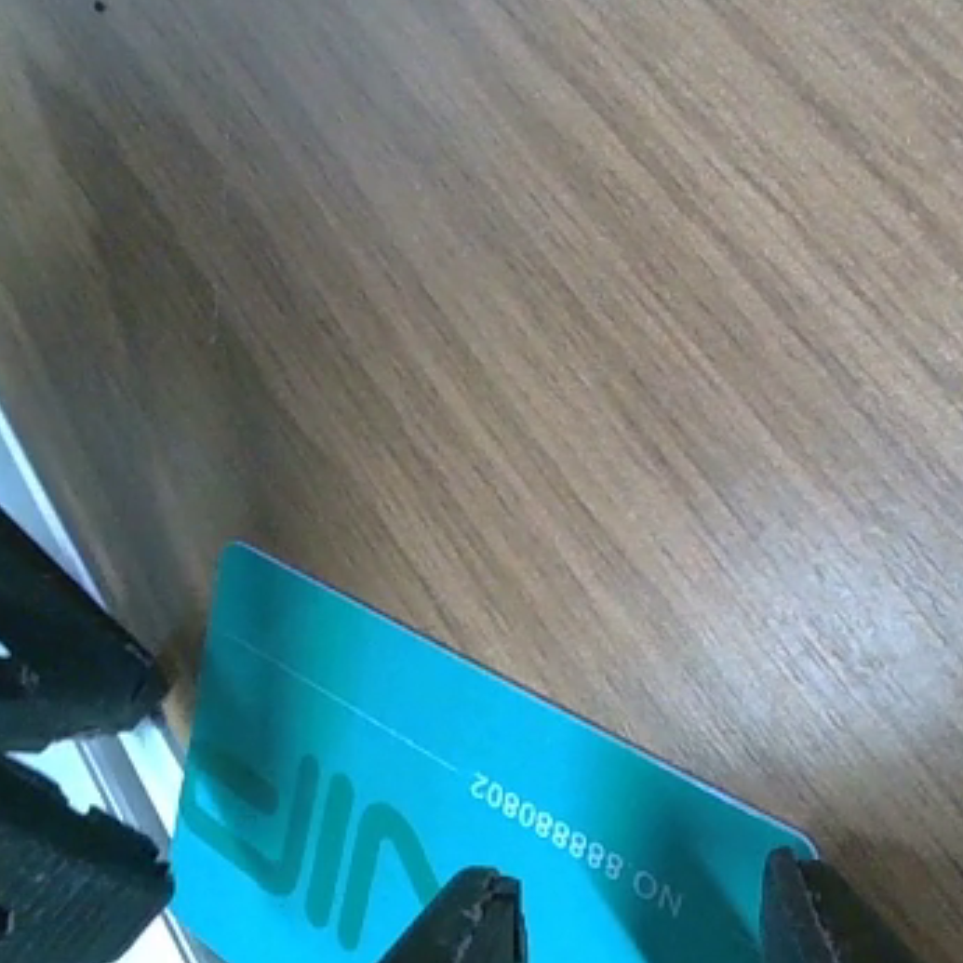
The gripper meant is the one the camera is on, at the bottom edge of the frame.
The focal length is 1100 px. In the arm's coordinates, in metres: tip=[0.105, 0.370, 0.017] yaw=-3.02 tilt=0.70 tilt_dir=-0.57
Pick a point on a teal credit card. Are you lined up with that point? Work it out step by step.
Teal credit card: pixel (367, 763)
Going straight down, the gripper lands at: (695, 897)
Offset right in the picture ~ -0.043 m
Offset up in the picture ~ 0.007 m
Picture right, in the arm's axes = (cos(yaw), sin(yaw)) = (cos(-3.02), sin(-3.02)) = (-0.993, -0.121)
Picture up, in the arm's axes = (-sin(yaw), cos(yaw)) = (0.121, -0.993)
Move = offset right * picture right + offset up * picture up = -0.043 * (-0.993, -0.121) + 0.007 * (0.121, -0.993) = (0.044, -0.002) m
Target = tip + move = (0.105, 0.370) + (0.044, -0.002) = (0.149, 0.368) m
Distance to move = sqrt(0.044**2 + (-0.002)**2) = 0.044 m
Lined up (within 0.02 m)? 0.044 >= 0.02, so no
